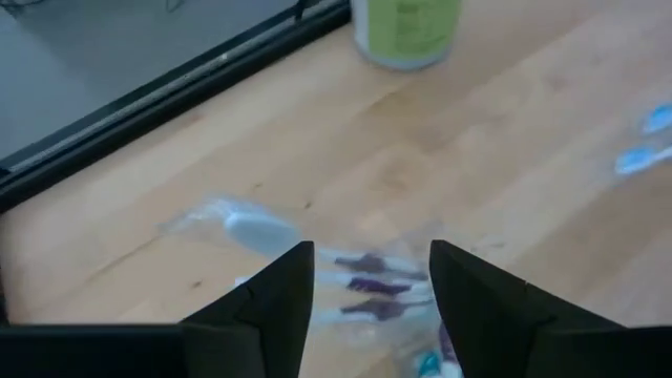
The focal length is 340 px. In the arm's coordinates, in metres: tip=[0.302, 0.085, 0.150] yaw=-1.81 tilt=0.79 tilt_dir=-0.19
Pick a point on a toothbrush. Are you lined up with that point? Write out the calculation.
Toothbrush: pixel (641, 158)
Spot straight below the gripper: (363, 309)
Offset right in the image ~ 0.235 m
Offset up in the image ~ 0.117 m
Image right, in the arm's axes = (cos(yaw), sin(yaw)) = (cos(-1.81), sin(-1.81)) = (-0.237, -0.972)
Image up, in the arm's axes = (-sin(yaw), cos(yaw)) = (0.972, -0.237)
Move = offset right * image right + offset up * image up = 0.235 * (-0.237, -0.972) + 0.117 * (0.972, -0.237) = (0.058, -0.256) m
New position = tip + move = (0.302, 0.085) + (0.058, -0.256) = (0.360, -0.171) m
Length of the move = sqrt(0.058**2 + (-0.256)**2) = 0.262 m
Lined up (within 0.02 m)? 0.262 >= 0.02, so no
